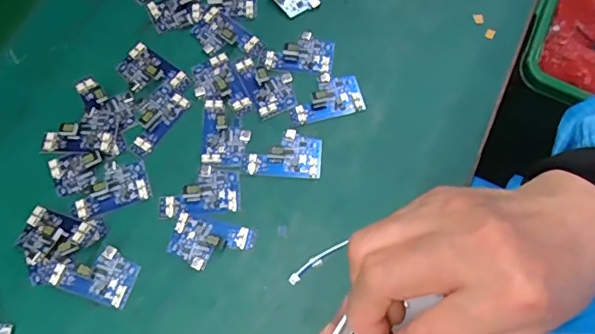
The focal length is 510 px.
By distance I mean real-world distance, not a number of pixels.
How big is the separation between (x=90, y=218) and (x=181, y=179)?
70 millimetres

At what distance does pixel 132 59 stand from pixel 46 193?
0.126 m

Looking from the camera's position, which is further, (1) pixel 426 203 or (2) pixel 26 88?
(2) pixel 26 88

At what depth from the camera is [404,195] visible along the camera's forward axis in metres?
0.373

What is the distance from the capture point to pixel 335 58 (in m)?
0.415

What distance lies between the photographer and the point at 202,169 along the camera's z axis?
382 mm

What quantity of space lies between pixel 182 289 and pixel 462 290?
20.8cm

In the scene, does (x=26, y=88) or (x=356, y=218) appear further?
(x=26, y=88)

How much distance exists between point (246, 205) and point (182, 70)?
127mm

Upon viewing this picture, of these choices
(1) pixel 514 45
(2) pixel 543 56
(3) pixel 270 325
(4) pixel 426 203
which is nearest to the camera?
(4) pixel 426 203

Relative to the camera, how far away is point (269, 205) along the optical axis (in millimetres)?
371

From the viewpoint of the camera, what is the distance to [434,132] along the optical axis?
1.292ft

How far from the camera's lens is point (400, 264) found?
0.215m

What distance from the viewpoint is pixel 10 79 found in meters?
0.412

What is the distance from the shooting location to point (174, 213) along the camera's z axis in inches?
14.60

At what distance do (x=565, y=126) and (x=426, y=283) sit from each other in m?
0.184

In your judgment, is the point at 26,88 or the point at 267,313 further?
the point at 26,88

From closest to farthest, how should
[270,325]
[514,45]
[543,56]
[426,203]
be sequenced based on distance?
[426,203] → [270,325] → [514,45] → [543,56]

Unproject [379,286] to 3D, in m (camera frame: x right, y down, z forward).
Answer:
(0.035, 0.051, 0.216)

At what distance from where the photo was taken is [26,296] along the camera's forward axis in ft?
1.158

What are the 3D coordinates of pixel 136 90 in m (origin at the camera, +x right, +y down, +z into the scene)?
(-0.130, -0.062, 0.410)

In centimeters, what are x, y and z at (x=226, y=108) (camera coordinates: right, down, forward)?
(-5.6, -4.6, 40.1)

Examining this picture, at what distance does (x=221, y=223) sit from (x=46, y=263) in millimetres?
126
